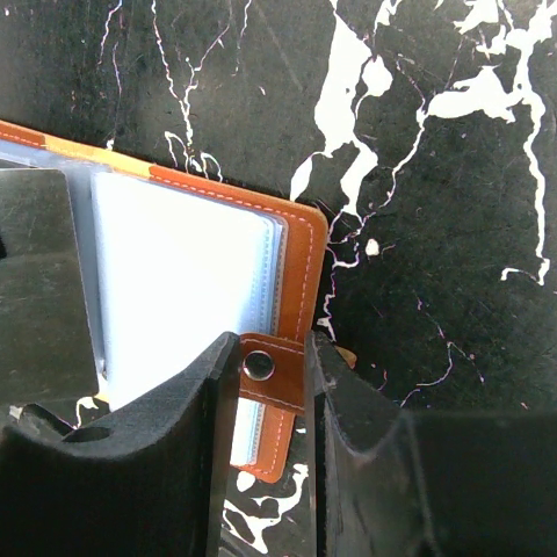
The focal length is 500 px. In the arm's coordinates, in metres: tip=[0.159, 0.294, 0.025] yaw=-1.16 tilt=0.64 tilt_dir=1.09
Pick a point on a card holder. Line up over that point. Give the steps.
Card holder: pixel (299, 243)
Where the gripper would land: (271, 341)
Offset right in the picture: about 0.007 m
Offset up in the picture: about 0.030 m
Picture right, in the arm's axes = (cos(yaw), sin(yaw)) = (cos(-1.16), sin(-1.16)) = (0.399, -0.917)
Picture up, in the arm's axes = (-sin(yaw), cos(yaw)) = (0.917, 0.399)
Move = offset right * picture right + offset up * picture up = 0.007 * (0.399, -0.917) + 0.030 * (0.917, 0.399) = (0.030, 0.006) m
Goal = tip + move = (0.159, 0.294) + (0.030, 0.006) = (0.189, 0.300) m
Distance to move = sqrt(0.030^2 + 0.006^2) = 0.031 m
Lined up before the move (within 0.02 m)? 0.031 >= 0.02, so no
